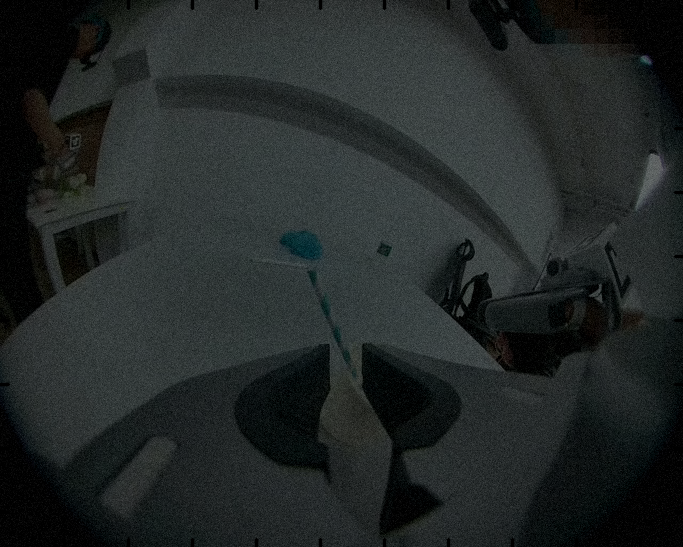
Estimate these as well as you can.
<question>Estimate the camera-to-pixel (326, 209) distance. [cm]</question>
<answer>89.4 cm</answer>
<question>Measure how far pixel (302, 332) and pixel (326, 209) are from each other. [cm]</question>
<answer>78.9 cm</answer>
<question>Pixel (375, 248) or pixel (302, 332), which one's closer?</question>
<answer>pixel (302, 332)</answer>
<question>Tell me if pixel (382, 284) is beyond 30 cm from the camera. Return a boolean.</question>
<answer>true</answer>
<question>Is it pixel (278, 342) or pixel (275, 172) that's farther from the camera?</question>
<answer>pixel (275, 172)</answer>
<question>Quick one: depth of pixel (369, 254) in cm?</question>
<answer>107.9 cm</answer>
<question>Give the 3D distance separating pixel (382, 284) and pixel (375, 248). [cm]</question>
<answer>52.6 cm</answer>
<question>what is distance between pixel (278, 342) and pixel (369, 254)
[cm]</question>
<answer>93.1 cm</answer>
